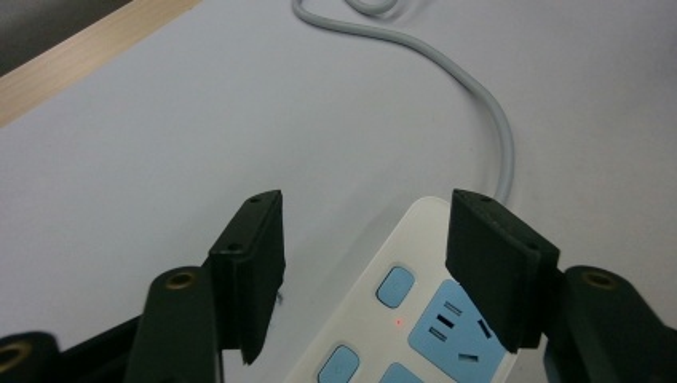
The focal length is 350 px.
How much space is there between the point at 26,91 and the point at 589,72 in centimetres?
44.5

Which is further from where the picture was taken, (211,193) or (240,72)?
(240,72)

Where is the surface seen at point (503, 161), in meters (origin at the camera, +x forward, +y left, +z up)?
(0.211, -0.101, 0.018)

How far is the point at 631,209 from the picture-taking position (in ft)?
0.628

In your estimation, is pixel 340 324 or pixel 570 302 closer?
pixel 570 302

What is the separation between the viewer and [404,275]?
15.8 centimetres

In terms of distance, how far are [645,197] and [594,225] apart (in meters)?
0.036

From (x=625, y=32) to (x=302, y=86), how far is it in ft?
0.789

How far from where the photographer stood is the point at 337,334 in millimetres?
149

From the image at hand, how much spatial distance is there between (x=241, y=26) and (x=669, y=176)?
31.8 centimetres

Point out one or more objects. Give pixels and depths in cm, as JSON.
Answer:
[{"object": "tiny red light", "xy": [398, 323], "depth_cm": 14.9}]

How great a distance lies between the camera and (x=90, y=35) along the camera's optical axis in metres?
0.330

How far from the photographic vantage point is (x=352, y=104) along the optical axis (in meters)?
0.243

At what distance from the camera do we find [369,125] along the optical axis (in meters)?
0.233

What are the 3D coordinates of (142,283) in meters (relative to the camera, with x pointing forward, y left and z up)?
(0.195, 0.111, -0.052)

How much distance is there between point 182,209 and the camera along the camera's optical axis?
21.5 cm

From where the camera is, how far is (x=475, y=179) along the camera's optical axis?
0.209 m

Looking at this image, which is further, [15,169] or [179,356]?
[15,169]
